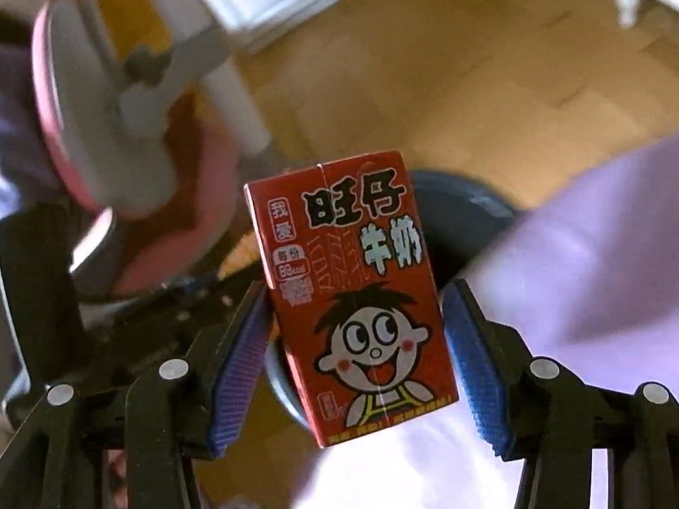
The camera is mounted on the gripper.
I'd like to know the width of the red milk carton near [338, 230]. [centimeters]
That'd be about 4.9 centimeters.

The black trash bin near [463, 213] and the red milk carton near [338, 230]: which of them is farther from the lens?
The black trash bin, by depth.

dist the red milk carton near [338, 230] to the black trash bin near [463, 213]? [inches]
~12.0 inches

